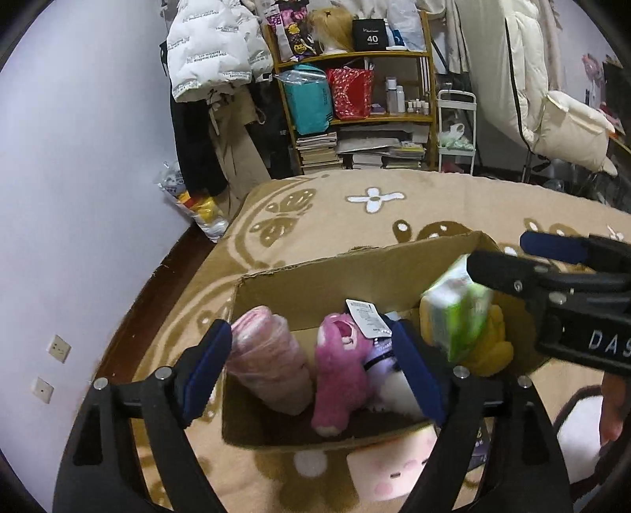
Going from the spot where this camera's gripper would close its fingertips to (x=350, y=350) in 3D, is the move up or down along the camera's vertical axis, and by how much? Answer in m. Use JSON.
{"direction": "down", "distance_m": 0.044}

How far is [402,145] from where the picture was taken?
104.0 centimetres

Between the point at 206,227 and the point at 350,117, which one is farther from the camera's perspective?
the point at 206,227

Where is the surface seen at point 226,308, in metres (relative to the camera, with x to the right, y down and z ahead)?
(-0.122, 0.073, 0.329)

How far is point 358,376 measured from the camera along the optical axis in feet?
0.575

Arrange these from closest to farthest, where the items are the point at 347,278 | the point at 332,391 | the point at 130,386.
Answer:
the point at 130,386 → the point at 332,391 → the point at 347,278

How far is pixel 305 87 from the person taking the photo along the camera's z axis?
0.824 m

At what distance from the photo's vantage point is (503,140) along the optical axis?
39.13 inches

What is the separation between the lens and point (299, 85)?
82.0cm

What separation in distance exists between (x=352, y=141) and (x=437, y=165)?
1.426ft

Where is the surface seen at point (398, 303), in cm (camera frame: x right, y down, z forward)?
(9.7, 5.1, 25.5)

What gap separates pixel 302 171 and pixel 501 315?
1.126m

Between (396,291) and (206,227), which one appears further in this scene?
(206,227)

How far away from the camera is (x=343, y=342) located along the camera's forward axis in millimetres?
195

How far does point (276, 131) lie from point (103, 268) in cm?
102.9

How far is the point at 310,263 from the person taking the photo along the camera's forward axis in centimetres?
20.4

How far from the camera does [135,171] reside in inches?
32.32

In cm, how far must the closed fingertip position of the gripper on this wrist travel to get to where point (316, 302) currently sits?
10.7

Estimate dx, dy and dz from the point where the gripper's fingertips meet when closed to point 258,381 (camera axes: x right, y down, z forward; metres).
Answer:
(-0.035, 0.046, 0.012)

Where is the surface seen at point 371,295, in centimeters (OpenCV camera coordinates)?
(6.0, 3.8, 23.8)

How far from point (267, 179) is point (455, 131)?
94.9cm

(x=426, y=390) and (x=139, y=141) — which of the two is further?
(x=139, y=141)

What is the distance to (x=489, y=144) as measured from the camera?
104.7 centimetres

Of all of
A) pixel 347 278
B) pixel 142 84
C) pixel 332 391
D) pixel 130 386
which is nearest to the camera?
pixel 130 386

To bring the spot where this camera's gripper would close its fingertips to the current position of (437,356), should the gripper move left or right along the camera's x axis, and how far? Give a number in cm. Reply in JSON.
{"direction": "right", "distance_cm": 4.9}

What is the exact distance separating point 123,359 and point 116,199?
68.9 cm

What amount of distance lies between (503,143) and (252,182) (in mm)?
1496
